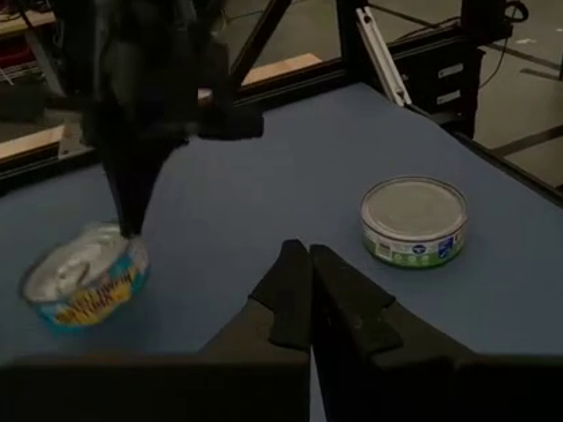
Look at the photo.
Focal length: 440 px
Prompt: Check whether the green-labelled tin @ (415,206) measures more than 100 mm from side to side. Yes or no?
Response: no

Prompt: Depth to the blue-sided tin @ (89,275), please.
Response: approximately 293 mm

